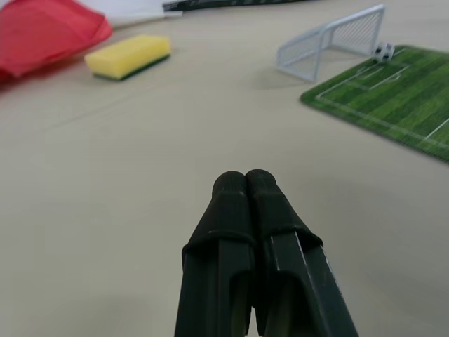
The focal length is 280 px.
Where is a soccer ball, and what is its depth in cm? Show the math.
Position in the image: (384, 52)
Opposite edges: (373, 50), (393, 54)
Size in pixels = √((393 − 373)² + (54 − 50)²) = 20 px
True size ≈ 2.2 cm
Distance = focal length × true size / size in pixels = 280 × 2.2 / 20 = 30.8 cm
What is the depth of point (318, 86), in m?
0.283
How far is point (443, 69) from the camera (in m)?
0.276
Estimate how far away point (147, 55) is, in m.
0.386
